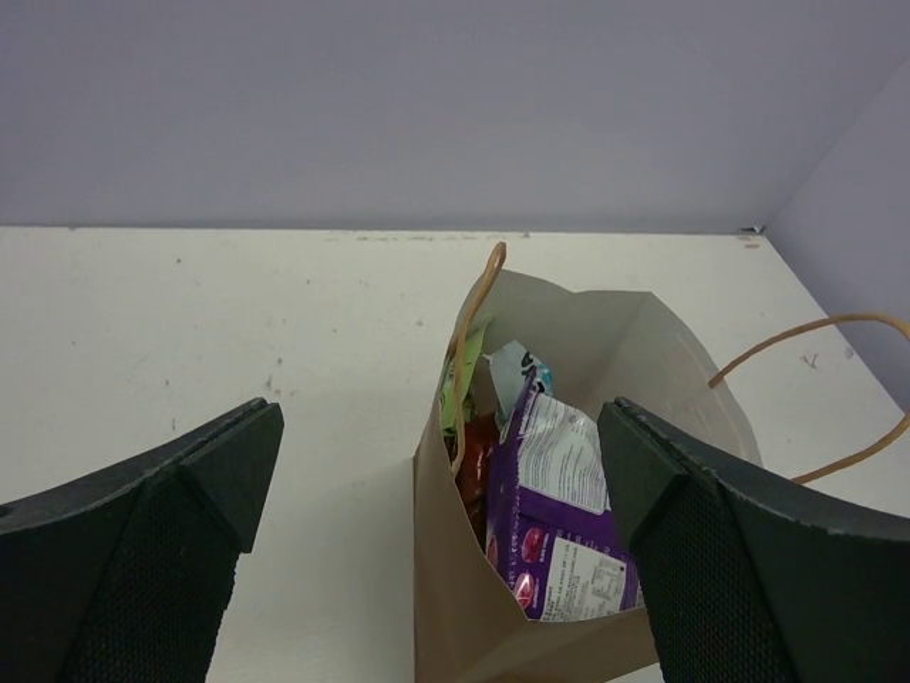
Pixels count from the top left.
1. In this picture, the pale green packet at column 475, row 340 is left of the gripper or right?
right
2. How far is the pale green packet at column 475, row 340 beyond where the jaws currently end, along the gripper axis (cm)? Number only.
15.1
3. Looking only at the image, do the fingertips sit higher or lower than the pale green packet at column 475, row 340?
lower
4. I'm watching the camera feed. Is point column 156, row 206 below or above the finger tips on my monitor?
above
